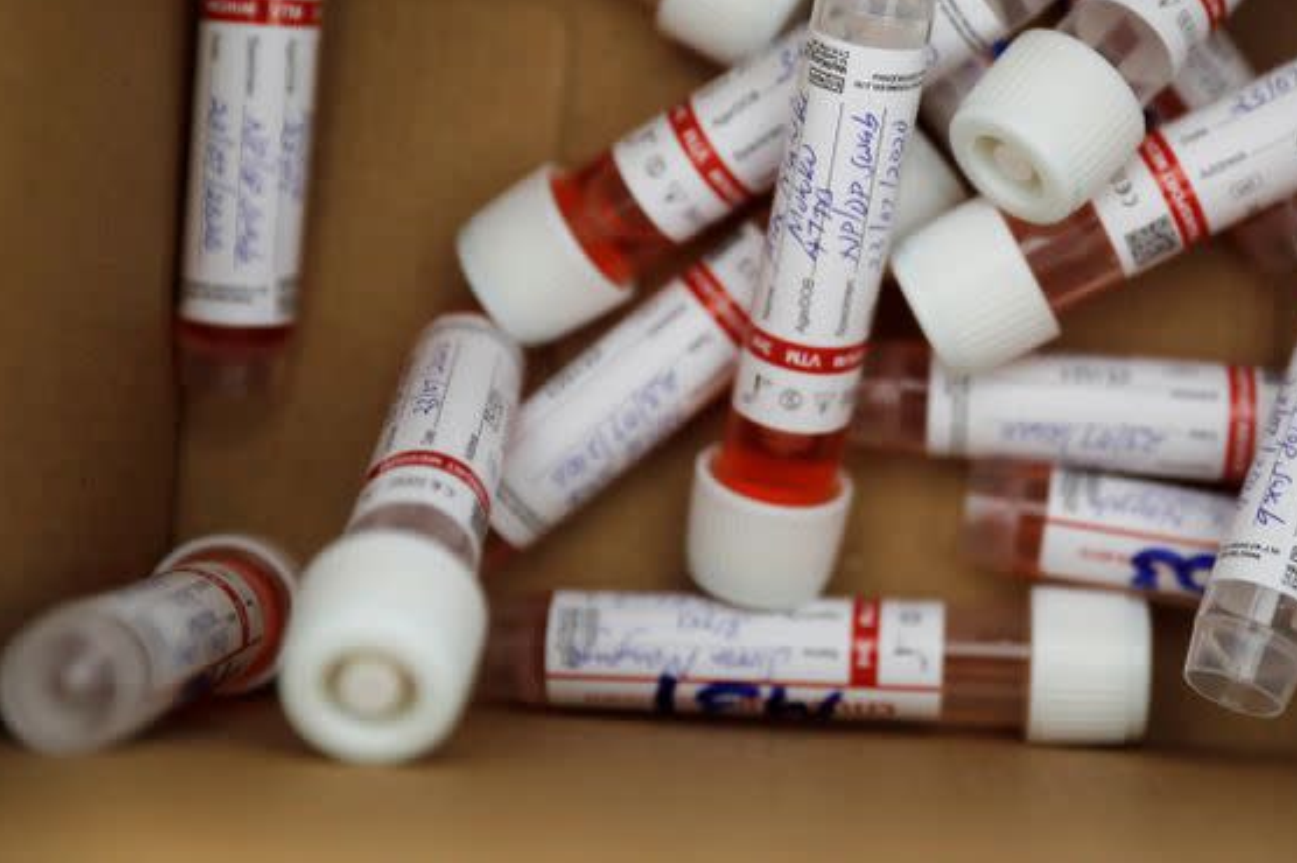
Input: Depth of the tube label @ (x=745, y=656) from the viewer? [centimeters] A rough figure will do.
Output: 36 centimeters
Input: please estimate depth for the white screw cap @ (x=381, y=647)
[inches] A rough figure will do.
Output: 12 inches
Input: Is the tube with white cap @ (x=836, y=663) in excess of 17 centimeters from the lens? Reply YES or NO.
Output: YES
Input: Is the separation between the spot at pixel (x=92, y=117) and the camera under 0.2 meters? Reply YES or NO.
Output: NO
